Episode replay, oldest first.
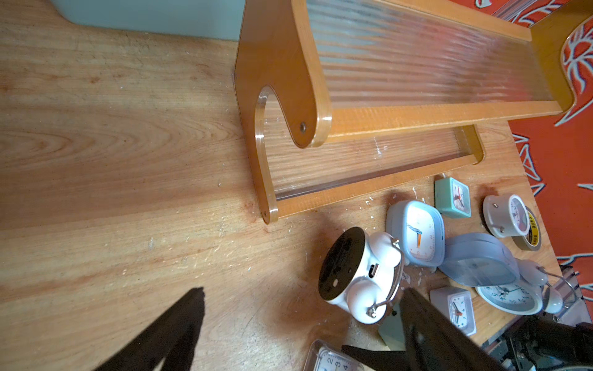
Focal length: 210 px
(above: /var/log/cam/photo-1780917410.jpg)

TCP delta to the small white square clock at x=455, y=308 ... Right: 0.25 m; down: 0.23 m; forward: 0.14 m
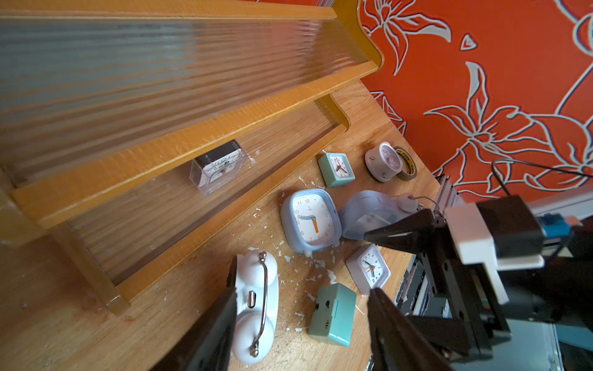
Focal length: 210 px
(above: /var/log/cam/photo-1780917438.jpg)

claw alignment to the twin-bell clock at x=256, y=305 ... Left: 0.04 m; down: 0.09 m
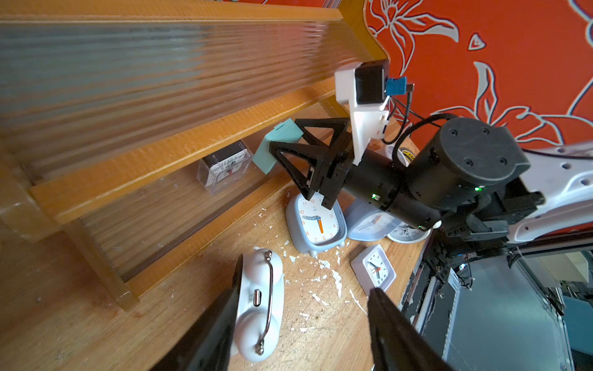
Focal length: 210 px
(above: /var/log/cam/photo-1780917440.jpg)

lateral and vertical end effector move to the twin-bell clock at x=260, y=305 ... Left: 0.04 m; down: 0.09 m
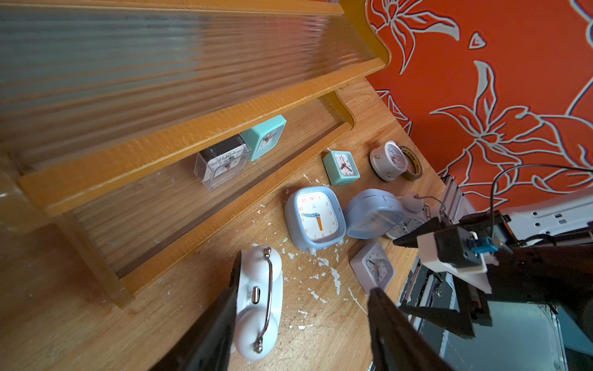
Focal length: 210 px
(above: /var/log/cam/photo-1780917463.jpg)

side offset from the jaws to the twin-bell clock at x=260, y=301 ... Left: 0.04 m
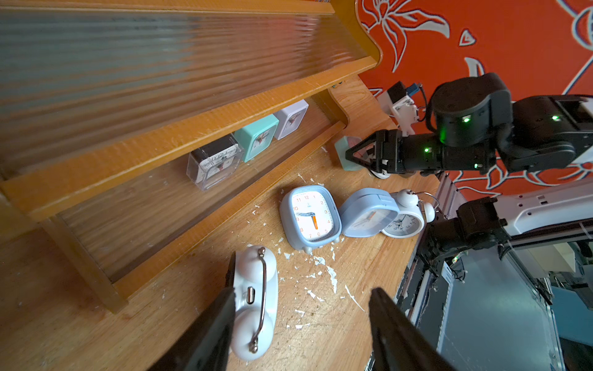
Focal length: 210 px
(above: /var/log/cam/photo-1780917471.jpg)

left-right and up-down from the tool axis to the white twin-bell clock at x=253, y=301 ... Left: 0.04 m; down: 0.09 m
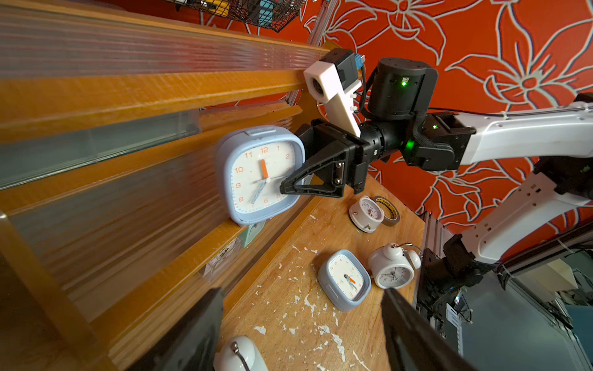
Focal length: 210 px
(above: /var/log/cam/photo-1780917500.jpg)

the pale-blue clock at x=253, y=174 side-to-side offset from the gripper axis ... Left: 0.05 m
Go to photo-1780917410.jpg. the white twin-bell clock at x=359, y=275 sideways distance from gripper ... Right: 0.06 m
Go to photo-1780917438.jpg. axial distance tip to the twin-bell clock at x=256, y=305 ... 0.06 m
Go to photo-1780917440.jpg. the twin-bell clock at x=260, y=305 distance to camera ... 0.19 m
